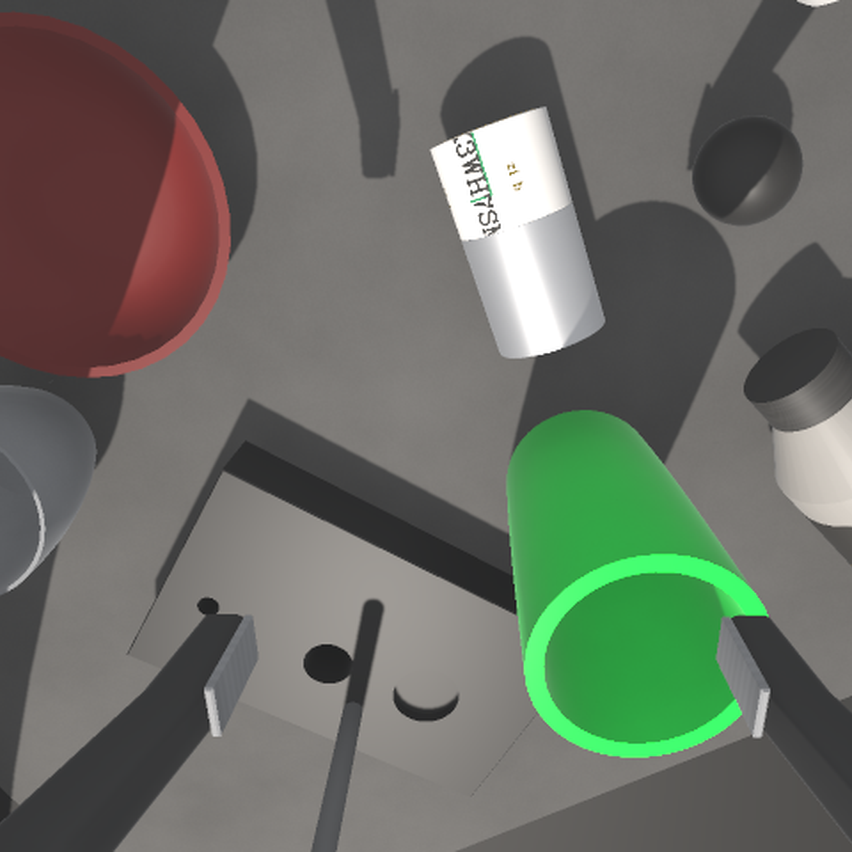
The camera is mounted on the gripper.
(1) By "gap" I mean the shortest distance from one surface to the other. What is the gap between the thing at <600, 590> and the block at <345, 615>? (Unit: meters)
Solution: 0.019 m.
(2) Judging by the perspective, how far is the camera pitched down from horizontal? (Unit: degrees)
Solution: 69°.
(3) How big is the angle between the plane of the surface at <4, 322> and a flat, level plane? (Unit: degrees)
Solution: 55°.
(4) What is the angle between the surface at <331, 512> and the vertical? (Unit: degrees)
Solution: 1°.
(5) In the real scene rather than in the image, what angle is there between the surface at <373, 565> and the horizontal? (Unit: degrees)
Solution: 0°.
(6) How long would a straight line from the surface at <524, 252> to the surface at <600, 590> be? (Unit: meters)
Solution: 0.108 m.
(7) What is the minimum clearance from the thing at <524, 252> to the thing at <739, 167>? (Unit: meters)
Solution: 0.035 m.
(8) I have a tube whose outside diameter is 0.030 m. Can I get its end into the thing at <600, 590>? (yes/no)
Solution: Yes.
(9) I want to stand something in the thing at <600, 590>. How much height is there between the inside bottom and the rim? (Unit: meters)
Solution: 0.087 m.
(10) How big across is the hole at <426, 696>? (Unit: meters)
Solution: 0.024 m.
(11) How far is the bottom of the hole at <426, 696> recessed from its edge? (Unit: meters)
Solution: 0.004 m.
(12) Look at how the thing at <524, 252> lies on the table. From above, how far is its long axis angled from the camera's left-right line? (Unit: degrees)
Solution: 69°.
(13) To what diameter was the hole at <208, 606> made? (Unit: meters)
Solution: 0.007 m.
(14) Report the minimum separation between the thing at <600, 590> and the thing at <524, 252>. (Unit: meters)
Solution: 0.029 m.
